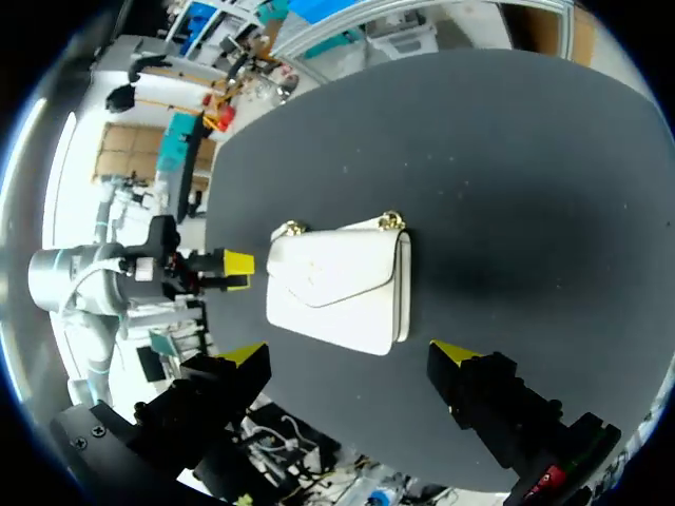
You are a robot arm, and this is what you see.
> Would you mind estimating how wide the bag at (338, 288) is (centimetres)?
13.8
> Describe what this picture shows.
A white handbag with gold-coloured hardware lies on a dark grey table between black gripper fingers with yellow tips, with another robot arm at the left and a cluttered room behind.
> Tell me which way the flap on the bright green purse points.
The purse is white, not green; its flap points downward.
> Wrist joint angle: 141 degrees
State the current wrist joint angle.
The wrist joint angle is 141 degrees.
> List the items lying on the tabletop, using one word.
Handbag
